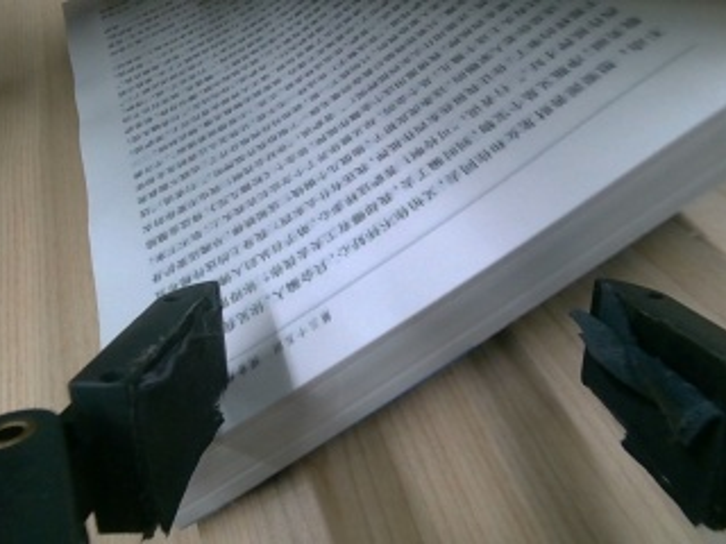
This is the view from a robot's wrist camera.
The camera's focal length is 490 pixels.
Input: How far into the scene is the top page near [359, 171], counting from the camera? Answer in a sentence.
Output: It's roughly 0.136 meters from the lens.
Input: Could you figure out which of the spot at pixel [661, 454] and the spot at pixel [114, 159] is farther away? Tell me briefly.
Output: the spot at pixel [114, 159]
Input: Determine the distance from the top page near [359, 171] to the spot at pixel [114, 159]. Answer in a sentence.
Output: It comes to 0.100 meters.
Input: Report the depth value at the spot at pixel [82, 241]. Answer in a sentence.
Output: Its depth is about 0.178 meters.
Input: Range to the spot at pixel [380, 96]? Tell me briefly.
Output: Estimated at 0.150 meters.
Input: Can you tell how far the spot at pixel [327, 445] is from the camera? Answer in a sentence.
Output: I'd say 0.122 meters.
